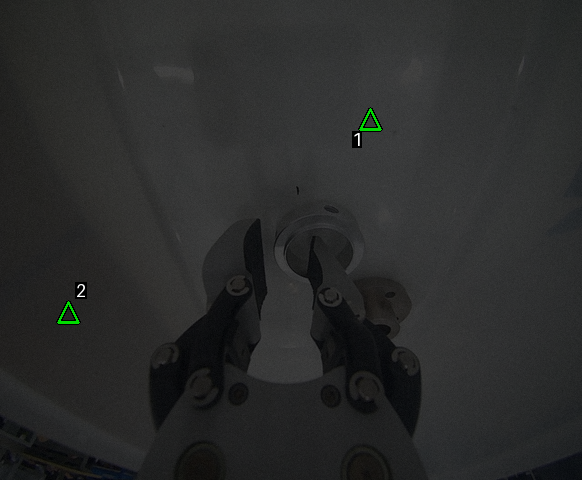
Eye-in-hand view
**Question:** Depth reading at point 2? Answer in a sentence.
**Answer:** The depth is 113 mm.

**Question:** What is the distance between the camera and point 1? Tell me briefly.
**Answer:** Maybe 95 mm.

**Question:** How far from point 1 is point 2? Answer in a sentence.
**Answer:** The distance is about 185 mm.

